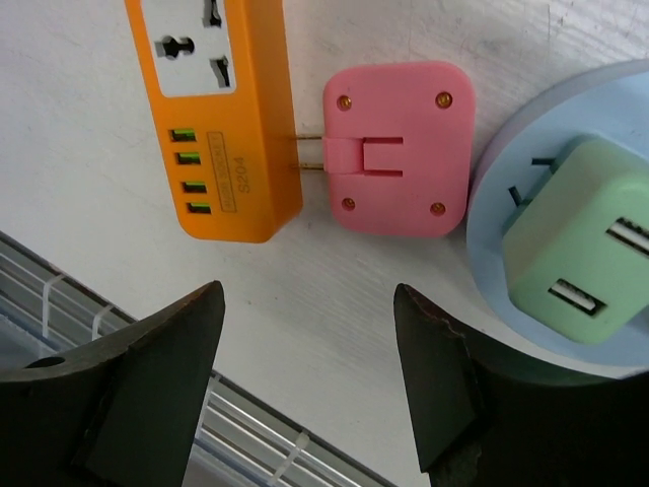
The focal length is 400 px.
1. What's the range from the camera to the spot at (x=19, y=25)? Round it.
Roughly 20 centimeters
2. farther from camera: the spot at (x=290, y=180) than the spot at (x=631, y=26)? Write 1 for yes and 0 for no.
1
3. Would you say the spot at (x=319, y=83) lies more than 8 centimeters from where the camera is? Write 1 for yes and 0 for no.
1
